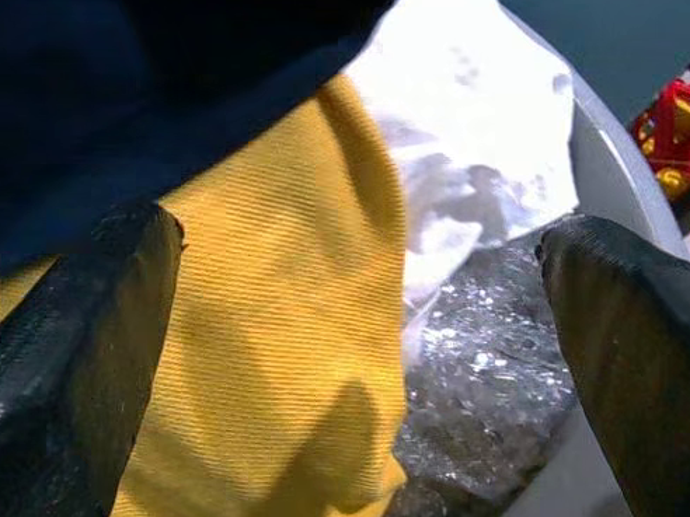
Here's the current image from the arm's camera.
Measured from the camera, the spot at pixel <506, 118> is 16.5 centimetres away.
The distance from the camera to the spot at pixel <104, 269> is 7.1 centimetres.
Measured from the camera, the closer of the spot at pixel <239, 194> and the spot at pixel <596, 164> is the spot at pixel <239, 194>.
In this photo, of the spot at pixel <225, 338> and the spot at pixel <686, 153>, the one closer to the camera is the spot at pixel <225, 338>.
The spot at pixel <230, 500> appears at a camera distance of 13.3 centimetres.
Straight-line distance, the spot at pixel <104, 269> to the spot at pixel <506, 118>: 12.9 centimetres.
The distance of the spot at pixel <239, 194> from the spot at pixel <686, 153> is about 93.4 centimetres.
